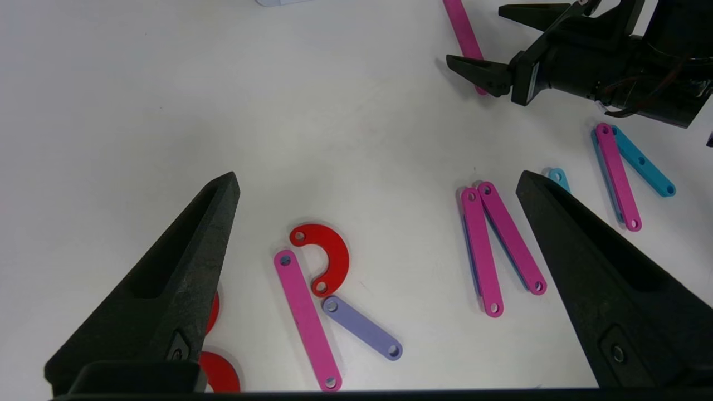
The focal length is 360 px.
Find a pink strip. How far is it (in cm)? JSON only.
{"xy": [531, 274], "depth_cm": 36.8}
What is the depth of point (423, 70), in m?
0.398
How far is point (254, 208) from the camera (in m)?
0.333
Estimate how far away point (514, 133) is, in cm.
40.6
